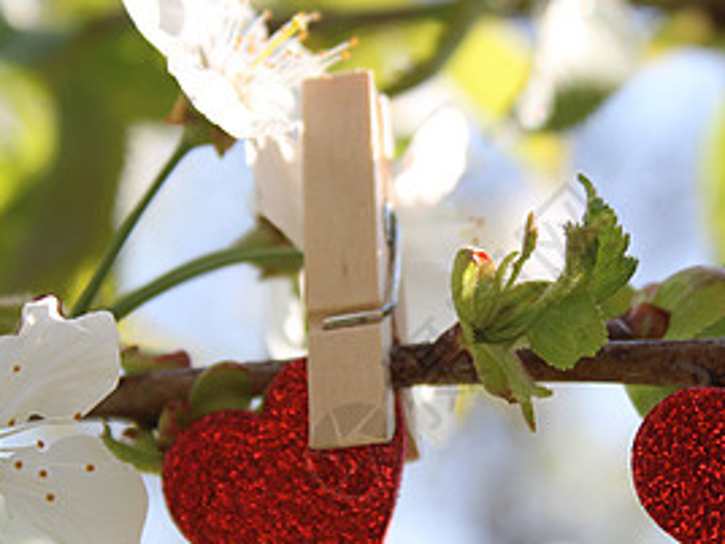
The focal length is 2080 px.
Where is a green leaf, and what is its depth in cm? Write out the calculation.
Position in the image: (542, 304)
Edges: (474, 364), (623, 231)
Size in the image = √((623 − 474)² + (364 − 231)²) = 200 px
Actual size ≈ 1.6 cm
Depth = focal length × actual size / size in the image = 2080 × 1.6 / 200 = 16.6 cm
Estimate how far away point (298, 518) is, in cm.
18.4
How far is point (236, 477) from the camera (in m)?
0.185
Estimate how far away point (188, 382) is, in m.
0.192
